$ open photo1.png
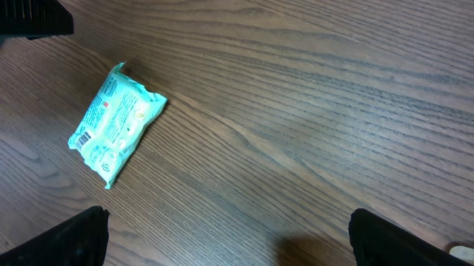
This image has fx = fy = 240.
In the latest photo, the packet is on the left.
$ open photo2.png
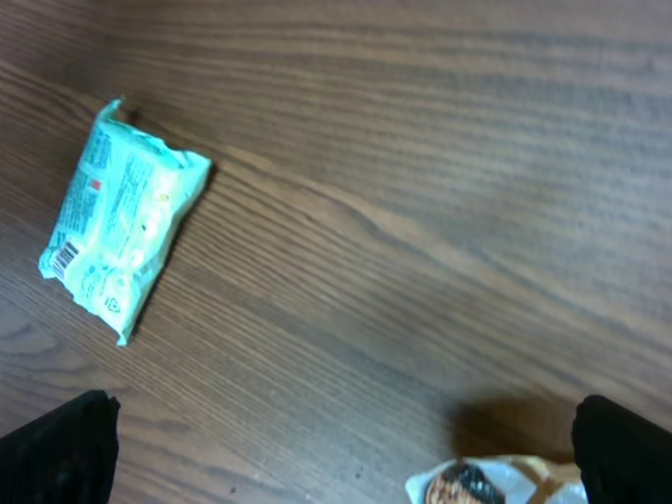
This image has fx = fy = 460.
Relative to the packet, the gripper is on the right.
